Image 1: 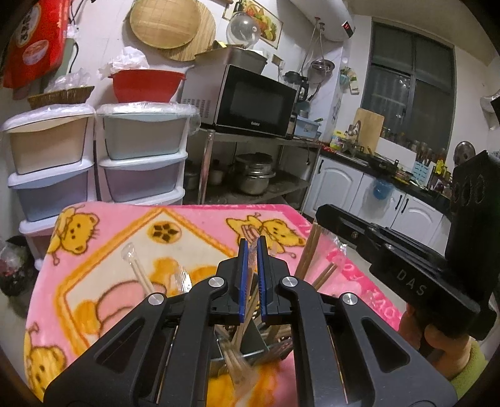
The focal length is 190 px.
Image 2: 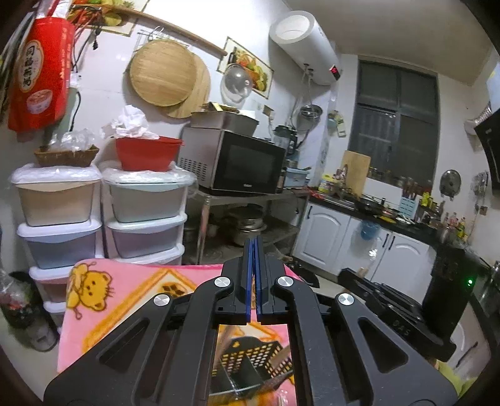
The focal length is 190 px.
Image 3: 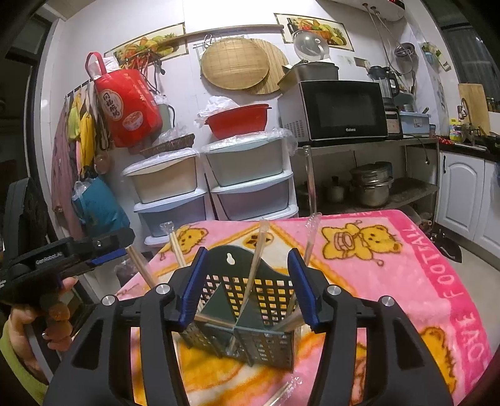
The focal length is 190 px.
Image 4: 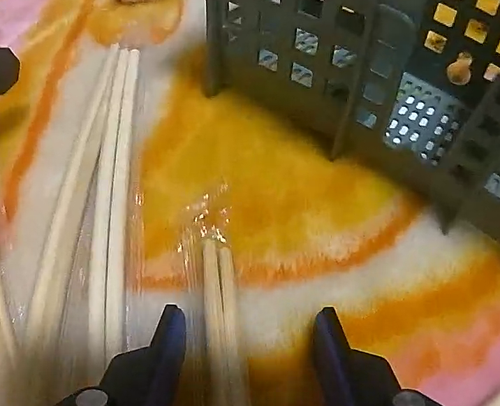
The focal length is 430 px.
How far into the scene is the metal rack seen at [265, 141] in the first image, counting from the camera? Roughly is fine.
95 cm

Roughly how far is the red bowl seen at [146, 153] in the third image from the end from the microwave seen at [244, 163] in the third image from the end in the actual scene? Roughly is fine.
43 cm

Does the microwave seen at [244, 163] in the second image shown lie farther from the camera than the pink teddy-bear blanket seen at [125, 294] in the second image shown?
yes

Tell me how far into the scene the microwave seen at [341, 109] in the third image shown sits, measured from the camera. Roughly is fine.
66 cm

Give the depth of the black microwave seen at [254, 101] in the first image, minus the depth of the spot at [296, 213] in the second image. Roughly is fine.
-105 cm

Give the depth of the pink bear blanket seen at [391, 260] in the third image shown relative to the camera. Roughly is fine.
32 cm

